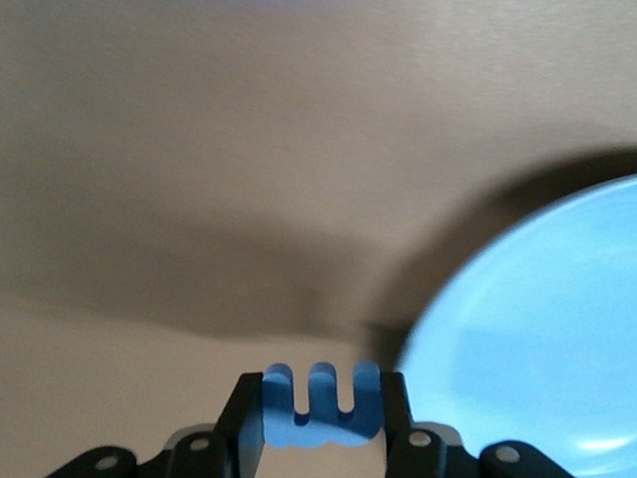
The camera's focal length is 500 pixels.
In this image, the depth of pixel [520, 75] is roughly 15.5 cm.
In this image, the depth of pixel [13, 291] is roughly 19.8 cm.
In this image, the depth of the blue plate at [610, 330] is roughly 19.6 cm.
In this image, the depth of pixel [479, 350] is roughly 19.9 cm.
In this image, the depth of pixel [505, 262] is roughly 17.8 cm.
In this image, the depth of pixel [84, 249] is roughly 18.9 cm.
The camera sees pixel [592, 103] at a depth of 15.9 cm.
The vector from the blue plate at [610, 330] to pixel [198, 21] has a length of 19.3 cm.
